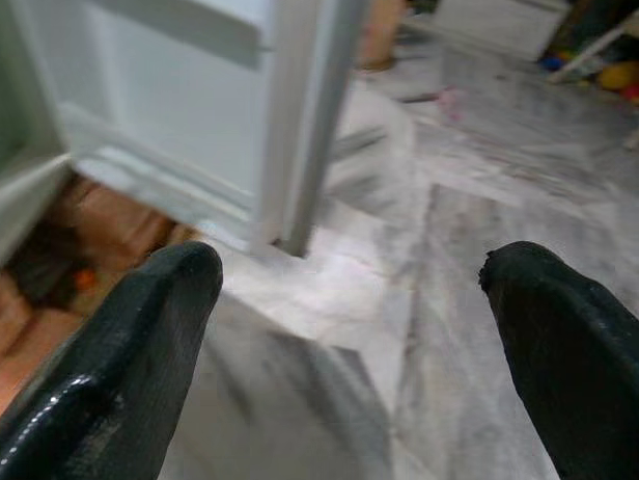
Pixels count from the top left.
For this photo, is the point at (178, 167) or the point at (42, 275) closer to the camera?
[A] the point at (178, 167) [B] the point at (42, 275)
A
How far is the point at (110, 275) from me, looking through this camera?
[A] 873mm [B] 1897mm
A
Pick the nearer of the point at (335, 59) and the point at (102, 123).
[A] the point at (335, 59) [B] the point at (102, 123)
A
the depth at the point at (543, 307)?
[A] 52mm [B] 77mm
B
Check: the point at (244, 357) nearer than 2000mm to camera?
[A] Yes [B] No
A
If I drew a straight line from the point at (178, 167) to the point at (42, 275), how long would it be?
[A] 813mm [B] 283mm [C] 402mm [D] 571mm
C
